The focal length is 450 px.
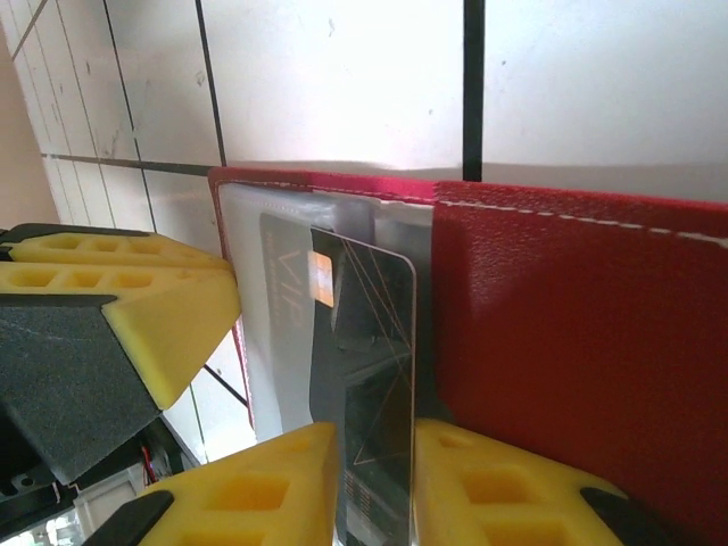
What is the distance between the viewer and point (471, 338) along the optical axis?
0.076 meters

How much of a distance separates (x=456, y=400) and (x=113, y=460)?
0.403 metres

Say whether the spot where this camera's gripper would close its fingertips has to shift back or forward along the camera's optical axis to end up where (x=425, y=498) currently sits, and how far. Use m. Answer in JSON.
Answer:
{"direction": "back", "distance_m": 0.021}

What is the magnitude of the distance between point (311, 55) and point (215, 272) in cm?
6.8

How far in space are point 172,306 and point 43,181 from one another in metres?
0.574

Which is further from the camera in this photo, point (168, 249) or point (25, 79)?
point (25, 79)

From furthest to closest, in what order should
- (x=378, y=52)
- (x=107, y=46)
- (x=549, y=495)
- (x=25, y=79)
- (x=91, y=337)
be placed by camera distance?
(x=25, y=79), (x=107, y=46), (x=91, y=337), (x=378, y=52), (x=549, y=495)

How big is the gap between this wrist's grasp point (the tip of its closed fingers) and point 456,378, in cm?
2.5

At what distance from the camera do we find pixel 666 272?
0.052 meters

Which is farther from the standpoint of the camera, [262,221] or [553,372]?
[262,221]

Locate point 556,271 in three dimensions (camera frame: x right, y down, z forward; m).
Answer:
(0.026, -0.001, 0.061)

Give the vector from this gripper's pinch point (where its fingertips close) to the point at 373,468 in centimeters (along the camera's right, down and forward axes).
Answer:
(0.0, 0.8, 0.7)

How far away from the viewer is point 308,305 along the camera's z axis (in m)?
0.108

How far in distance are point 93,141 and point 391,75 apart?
0.280m

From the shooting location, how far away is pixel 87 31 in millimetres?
233

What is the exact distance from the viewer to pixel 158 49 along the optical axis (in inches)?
6.53

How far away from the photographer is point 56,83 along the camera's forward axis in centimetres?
33.4

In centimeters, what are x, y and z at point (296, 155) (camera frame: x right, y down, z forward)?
(-1.7, -3.1, 11.5)

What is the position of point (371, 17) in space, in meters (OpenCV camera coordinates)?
(0.001, -0.049, 0.083)

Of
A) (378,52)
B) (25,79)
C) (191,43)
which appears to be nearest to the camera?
(378,52)

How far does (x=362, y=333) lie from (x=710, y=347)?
0.192 feet

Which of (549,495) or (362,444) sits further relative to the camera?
(362,444)

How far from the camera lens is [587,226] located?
57 mm

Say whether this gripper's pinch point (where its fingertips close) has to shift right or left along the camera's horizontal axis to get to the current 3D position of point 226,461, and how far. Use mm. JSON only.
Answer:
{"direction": "left", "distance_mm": 24}

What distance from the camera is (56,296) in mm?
109

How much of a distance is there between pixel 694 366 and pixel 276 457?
0.060 metres

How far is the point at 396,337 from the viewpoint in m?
0.086
